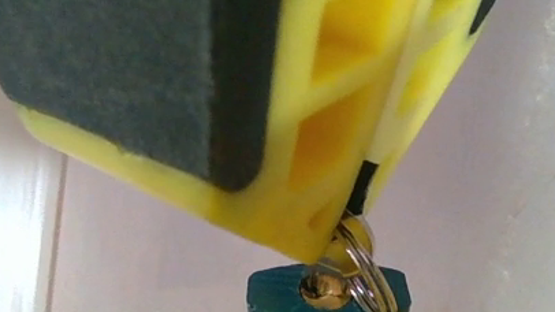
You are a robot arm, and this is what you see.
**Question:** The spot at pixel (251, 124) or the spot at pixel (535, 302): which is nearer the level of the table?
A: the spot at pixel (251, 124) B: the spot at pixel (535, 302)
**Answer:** B

